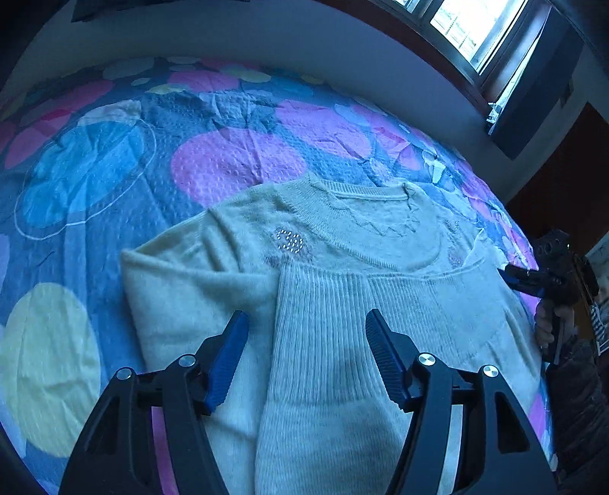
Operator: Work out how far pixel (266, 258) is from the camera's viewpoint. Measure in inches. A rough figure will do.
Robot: It's about 6in away.
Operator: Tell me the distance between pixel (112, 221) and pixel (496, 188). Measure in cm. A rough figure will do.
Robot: Close to 212cm.
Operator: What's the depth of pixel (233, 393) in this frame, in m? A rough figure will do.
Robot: Its depth is about 0.09m.
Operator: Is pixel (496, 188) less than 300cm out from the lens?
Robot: Yes.
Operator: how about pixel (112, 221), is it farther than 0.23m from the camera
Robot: No.
